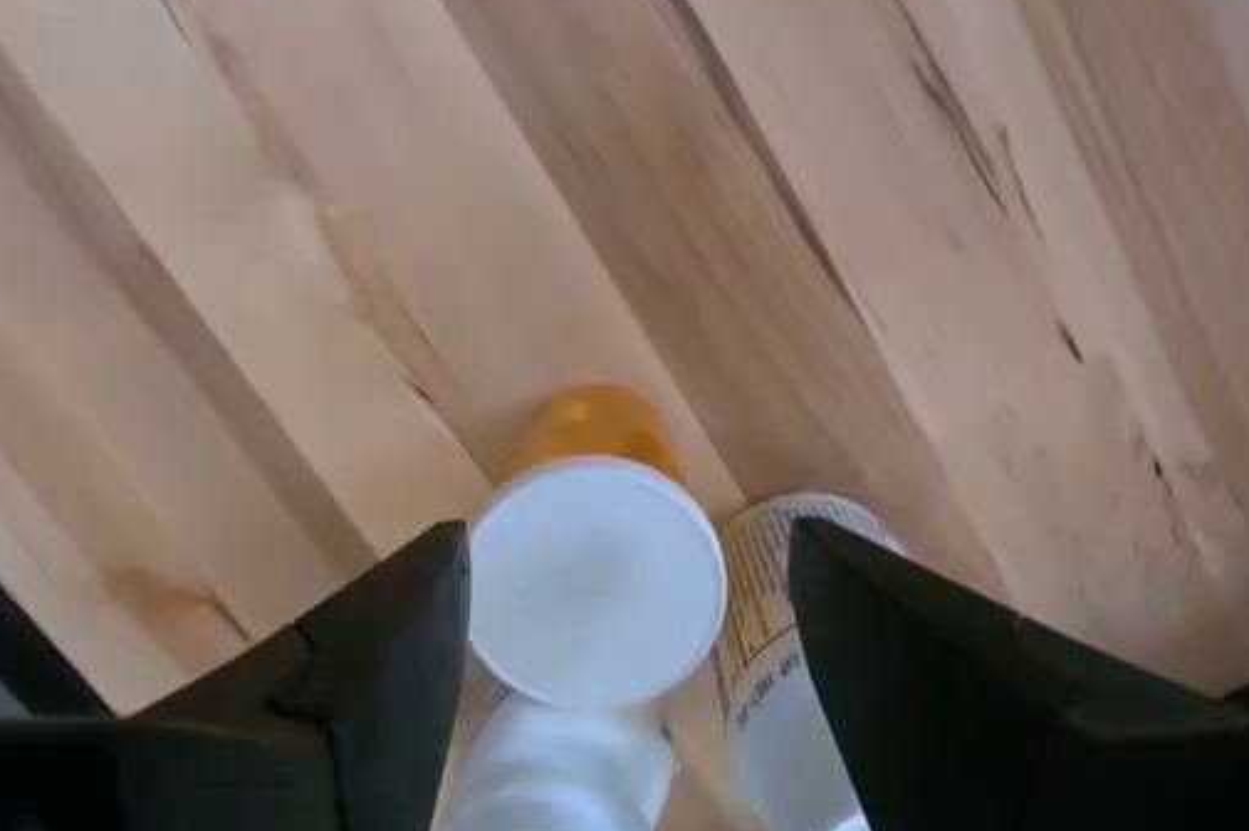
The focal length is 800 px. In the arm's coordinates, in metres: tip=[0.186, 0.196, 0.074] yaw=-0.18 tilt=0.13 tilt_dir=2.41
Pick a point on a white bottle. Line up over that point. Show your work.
White bottle: pixel (780, 725)
Going straight down, the gripper lands at: (645, 507)
Offset right in the picture ≈ 0.025 m
Offset up in the picture ≈ -0.043 m
Picture right, in the arm's axes = (cos(yaw), sin(yaw)) = (cos(-0.18), sin(-0.18)) = (0.984, -0.179)
Picture up, in the arm's axes = (-sin(yaw), cos(yaw)) = (0.179, 0.984)
Move = offset right · picture right + offset up · picture up = 0.025 · (0.984, -0.179) + (-0.043) · (0.179, 0.984) = (0.017, -0.047) m
New position = tip + move = (0.186, 0.196) + (0.017, -0.047) = (0.203, 0.149) m
Length of the move = √(0.017² + (-0.047)²) = 0.050 m
Lined up before the move (within 0.02 m)? 0.050 ≥ 0.02, so no
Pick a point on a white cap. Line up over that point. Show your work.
White cap: pixel (597, 575)
Going straight down, the gripper lands at: (645, 507)
Offset right in the picture ≈ -0.007 m
Offset up in the picture ≈ -0.011 m
Picture right, in the arm's axes = (cos(yaw), sin(yaw)) = (cos(-0.18), sin(-0.18)) = (0.984, -0.179)
Picture up, in the arm's axes = (-sin(yaw), cos(yaw)) = (0.179, 0.984)
Move = offset right · picture right + offset up · picture up = -0.007 · (0.984, -0.179) + (-0.011) · (0.179, 0.984) = (-0.009, -0.010) m
New position = tip + move = (0.186, 0.196) + (-0.009, -0.010) = (0.177, 0.186) m
Length of the move = √((-0.009)² + (-0.010)²) = 0.013 m
Lined up before the move (within 0.02 m)? 0.013 < 0.02, so yes
